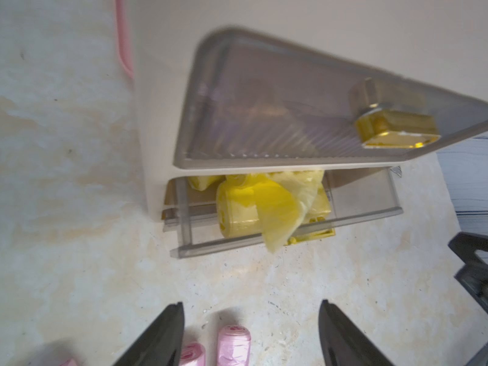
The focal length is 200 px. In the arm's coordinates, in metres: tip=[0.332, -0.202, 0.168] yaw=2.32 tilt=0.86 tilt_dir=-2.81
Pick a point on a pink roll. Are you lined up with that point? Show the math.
Pink roll: at (233, 349)
Where the gripper would land, going straight down: (185, 281)
Error right in the picture ≈ 0.047 m
Error up in the picture ≈ -0.059 m
Picture right, in the arm's axes = (cos(yaw), sin(yaw)) = (cos(2.32), sin(2.32)) = (-0.681, 0.732)
Picture up, in the arm's axes = (-sin(yaw), cos(yaw)) = (-0.732, -0.681)
Move = error right · picture right + error up · picture up = 0.047 · (-0.681, 0.732) + (-0.059) · (-0.732, -0.681) = (0.011, 0.075) m
Target = tip + move = (0.332, -0.202) + (0.011, 0.075) = (0.343, -0.127) m
Distance to move = √(0.011² + 0.075²) = 0.076 m
Lined up (within 0.02 m)? 0.076 ≥ 0.02, so no
